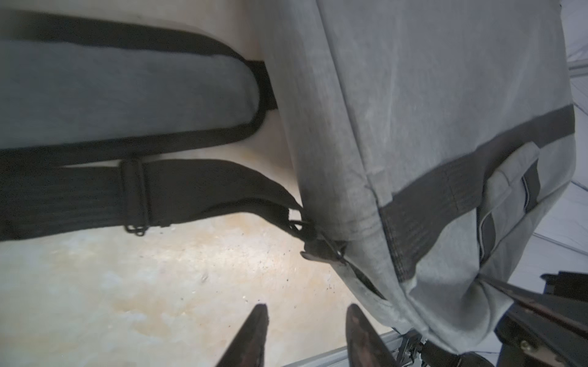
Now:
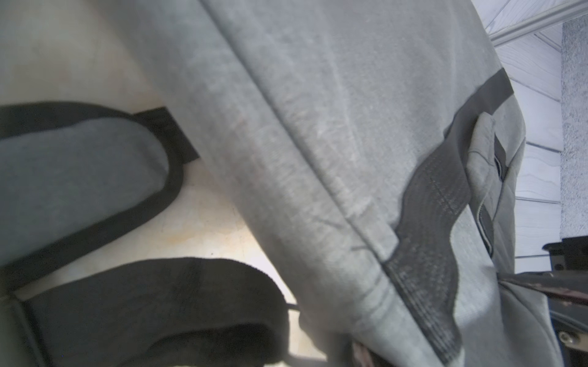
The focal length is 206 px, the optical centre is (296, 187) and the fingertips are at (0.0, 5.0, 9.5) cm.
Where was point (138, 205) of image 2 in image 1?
[232, 128]
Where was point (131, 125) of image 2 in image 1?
[244, 68]
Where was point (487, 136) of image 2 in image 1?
[521, 163]
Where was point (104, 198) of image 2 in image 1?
[215, 114]
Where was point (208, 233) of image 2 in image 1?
[268, 161]
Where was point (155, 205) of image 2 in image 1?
[241, 132]
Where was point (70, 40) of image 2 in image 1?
out of view
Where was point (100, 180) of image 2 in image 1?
[216, 101]
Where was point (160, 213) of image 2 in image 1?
[244, 139]
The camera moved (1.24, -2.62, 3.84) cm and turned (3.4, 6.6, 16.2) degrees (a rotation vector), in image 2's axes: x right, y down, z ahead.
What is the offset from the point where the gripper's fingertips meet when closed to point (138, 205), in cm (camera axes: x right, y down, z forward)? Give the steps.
In image 1: (232, 128)
Lens distortion: small
With the camera's turn undone = (232, 128) rotated by (-3.4, -6.6, -16.2) degrees = (193, 163)
Parallax in x = 193 - 138 = 55 px
Pixels from centre = 193 - 296 = -103 px
Depth = (focal length * move right - pixels from centre * move ahead) / parallax = (206 * 1.24 - (-103) * 3.84) / 55 = (255.44 - (-395.52)) / 55 = 650.96 / 55 = 11.8 cm
Right of the camera = (x - centre x) * depth / focal length = (138 - 296) * 11.8 / 206 = -9.1 cm
Down from the camera = (y - centre y) * depth / focal length = (205 - 187) * 11.8 / 206 = 1.0 cm
Offset = (right, down, depth) - fingertips = (-9.1, 1.0, 11.8) - (0.0, 5.0, 9.5) = (-9.1, -4.0, 2.3) cm
Between the fingers? no
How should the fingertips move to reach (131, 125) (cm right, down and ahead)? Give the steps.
In image 1: (244, 68)
Lens distortion: small
With the camera's turn undone = (244, 68) rotated by (-3.4, -6.6, -16.2) degrees = (190, 101)
Parallax in x = 190 - 131 = 59 px
Pixels from centre = 190 - 296 = -106 px
Depth = (focal length * move right - pixels from centre * move ahead) / parallax = (206 * 1.24 - (-106) * 3.84) / 59 = (255.44 - (-407.04)) / 59 = 662.48 / 59 = 11.2 cm
Right of the camera ~ -9.1 cm
Down from the camera ~ -3.2 cm
Offset = (right, down, depth) - fingertips = (-9.1, -3.2, 11.2) - (0.0, 5.0, 9.5) = (-9.1, -8.2, 1.7) cm
Between the fingers? no
